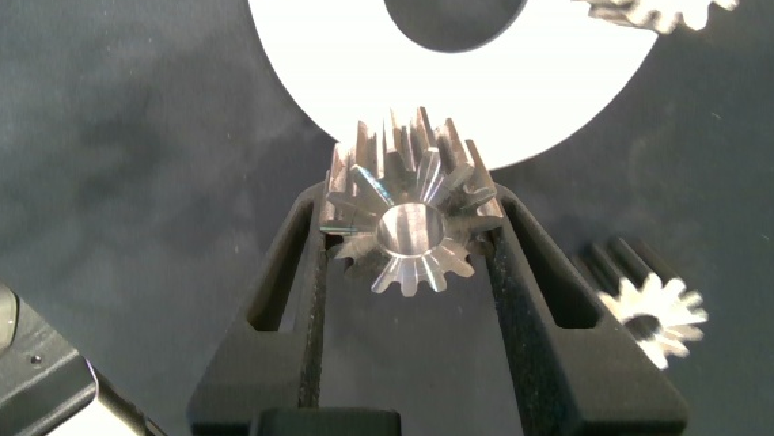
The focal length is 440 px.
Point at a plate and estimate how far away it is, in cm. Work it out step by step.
Position in the image: (327, 82)
Edge pixels: (274, 70), (636, 70)
Span in pixels = 636 - 274 = 362 px
Actual span: about 12.5 cm
Depth = focal length * actual span / span in pixels = 440 * 12.5 / 362 = 15.2 cm
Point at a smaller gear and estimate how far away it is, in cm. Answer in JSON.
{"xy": [405, 219], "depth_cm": 10.2}
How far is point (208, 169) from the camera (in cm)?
18.0
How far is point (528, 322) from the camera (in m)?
0.081
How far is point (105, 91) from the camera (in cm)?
16.8
